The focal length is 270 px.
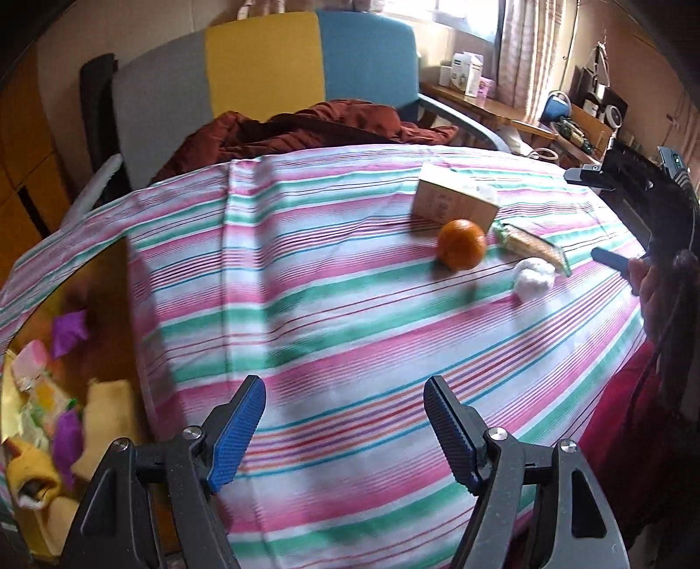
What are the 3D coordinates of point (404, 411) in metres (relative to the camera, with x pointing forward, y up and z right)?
(0.170, -0.072, 0.041)

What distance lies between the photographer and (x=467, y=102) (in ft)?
2.497

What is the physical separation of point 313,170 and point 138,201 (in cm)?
29.9

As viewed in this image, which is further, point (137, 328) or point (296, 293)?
point (296, 293)

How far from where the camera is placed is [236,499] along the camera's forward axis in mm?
131

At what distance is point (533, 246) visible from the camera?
10.02 inches

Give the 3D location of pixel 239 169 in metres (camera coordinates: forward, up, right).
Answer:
(0.357, 0.213, -0.163)

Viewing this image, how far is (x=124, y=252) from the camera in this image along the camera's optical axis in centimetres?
20.8

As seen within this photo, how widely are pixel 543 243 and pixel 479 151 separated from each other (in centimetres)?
32.4

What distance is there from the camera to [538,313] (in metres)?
0.223

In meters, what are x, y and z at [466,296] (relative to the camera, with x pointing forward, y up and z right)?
(0.230, 0.008, 0.112)

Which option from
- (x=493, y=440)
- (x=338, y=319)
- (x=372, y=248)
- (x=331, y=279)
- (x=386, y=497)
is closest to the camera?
(x=493, y=440)

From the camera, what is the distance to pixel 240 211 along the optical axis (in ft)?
0.975

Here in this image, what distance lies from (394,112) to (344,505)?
680 mm

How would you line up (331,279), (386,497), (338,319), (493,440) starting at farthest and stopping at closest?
1. (331,279)
2. (338,319)
3. (386,497)
4. (493,440)

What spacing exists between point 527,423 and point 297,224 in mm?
288

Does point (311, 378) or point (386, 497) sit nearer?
point (386, 497)

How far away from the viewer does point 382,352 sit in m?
0.196

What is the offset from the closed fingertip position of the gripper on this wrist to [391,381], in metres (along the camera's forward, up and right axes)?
(0.052, -0.018, 0.033)

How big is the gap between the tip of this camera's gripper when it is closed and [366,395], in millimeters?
55

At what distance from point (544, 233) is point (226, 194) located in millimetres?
457

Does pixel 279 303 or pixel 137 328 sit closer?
pixel 137 328

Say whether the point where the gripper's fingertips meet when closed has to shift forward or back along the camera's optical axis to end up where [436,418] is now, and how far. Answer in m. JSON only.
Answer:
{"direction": "back", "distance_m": 0.031}

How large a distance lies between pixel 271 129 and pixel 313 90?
0.422m

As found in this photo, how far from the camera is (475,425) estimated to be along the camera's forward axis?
0.078 m

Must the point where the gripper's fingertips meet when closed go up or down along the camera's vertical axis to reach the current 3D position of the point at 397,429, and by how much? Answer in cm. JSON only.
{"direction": "down", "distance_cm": 4.6}

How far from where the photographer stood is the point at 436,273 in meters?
0.245
